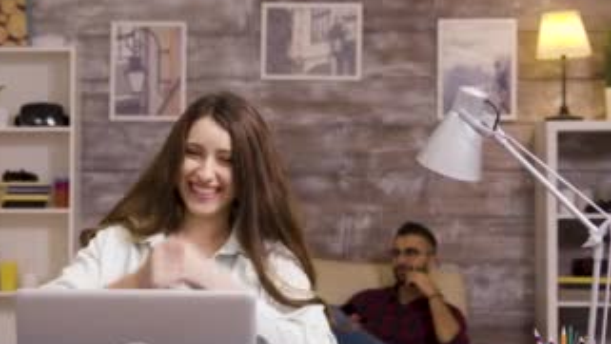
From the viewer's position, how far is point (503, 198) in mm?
6780

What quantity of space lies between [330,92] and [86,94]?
111 cm

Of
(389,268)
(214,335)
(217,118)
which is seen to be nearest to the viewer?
(214,335)

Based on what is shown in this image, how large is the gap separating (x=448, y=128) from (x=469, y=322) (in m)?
4.15

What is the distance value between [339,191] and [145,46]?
3.59ft

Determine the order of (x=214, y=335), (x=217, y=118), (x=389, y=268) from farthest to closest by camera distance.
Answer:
1. (x=389, y=268)
2. (x=217, y=118)
3. (x=214, y=335)

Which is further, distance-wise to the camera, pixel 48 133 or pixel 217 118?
pixel 48 133

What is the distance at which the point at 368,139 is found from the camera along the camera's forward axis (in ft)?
22.3

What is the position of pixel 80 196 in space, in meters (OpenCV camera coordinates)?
(-1.02, 0.11, 6.85)

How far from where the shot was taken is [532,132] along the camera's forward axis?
6803 mm

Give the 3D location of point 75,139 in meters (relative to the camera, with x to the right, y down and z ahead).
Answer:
(-1.02, -0.14, 6.65)

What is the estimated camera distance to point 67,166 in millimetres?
6825

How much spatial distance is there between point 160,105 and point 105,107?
0.84ft

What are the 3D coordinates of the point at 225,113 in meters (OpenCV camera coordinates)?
(-0.15, -0.11, 2.90)

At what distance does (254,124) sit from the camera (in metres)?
2.93

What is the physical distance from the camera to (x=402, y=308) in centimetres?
617

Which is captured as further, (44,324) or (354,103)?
(354,103)

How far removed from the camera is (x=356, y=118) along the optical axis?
679 centimetres

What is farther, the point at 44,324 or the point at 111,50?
the point at 111,50

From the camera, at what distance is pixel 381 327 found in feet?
20.1

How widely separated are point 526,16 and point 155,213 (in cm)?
403

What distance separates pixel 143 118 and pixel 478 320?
1.74 meters

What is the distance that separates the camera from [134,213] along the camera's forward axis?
10.0ft
